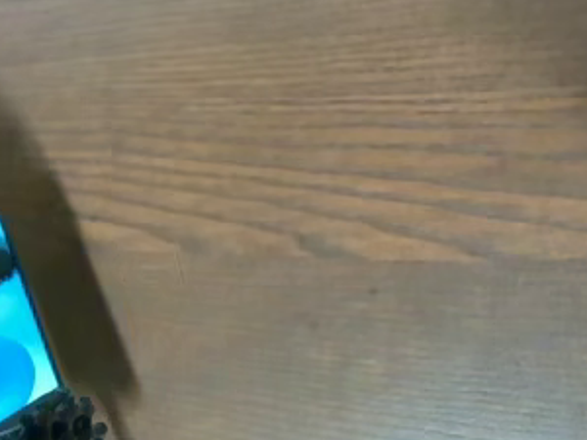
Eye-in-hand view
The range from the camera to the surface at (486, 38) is 32.7 cm.
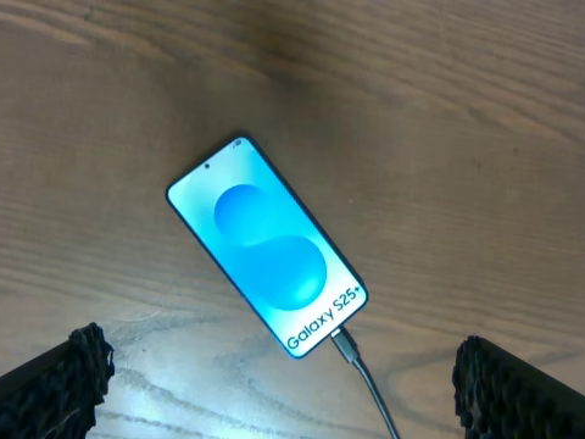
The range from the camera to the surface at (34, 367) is 7.3 cm.
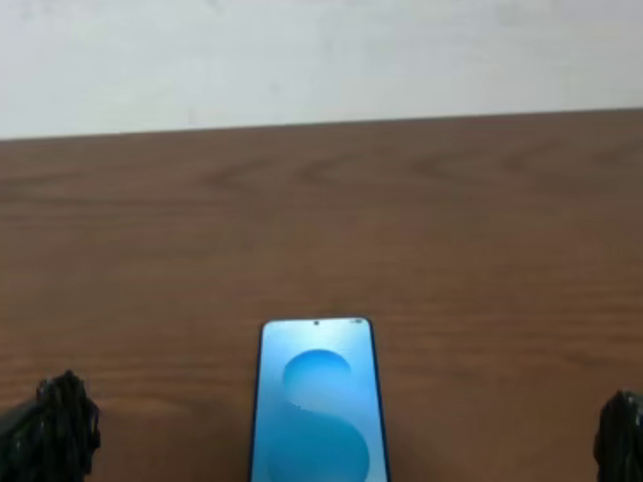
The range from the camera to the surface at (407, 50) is 57.5 cm.
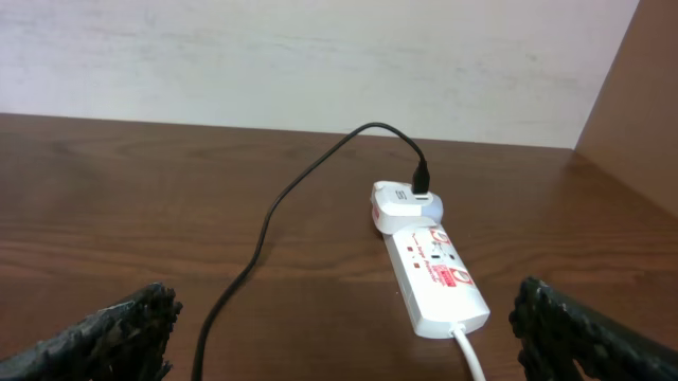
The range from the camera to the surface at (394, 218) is 34.0 cm.
